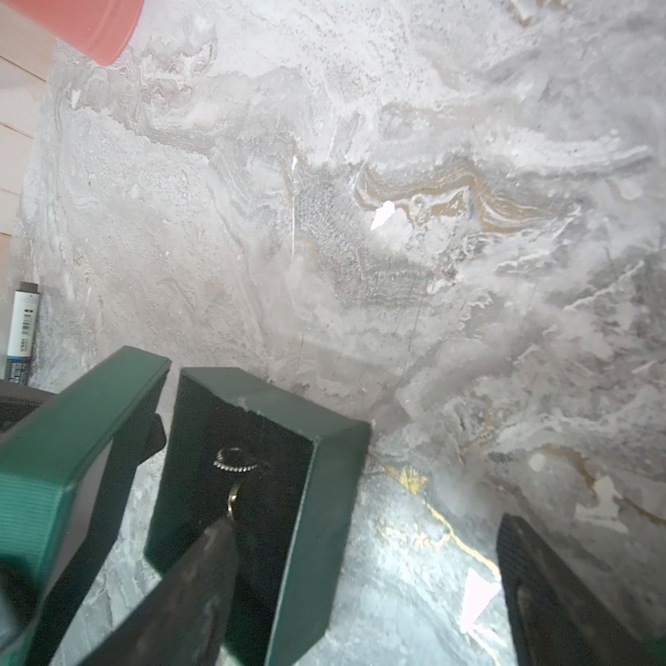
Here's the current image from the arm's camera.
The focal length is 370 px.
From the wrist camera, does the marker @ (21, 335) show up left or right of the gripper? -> left
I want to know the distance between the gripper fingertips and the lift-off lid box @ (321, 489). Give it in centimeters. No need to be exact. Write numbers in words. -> three centimetres
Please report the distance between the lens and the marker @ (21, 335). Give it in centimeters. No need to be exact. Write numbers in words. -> thirty-four centimetres
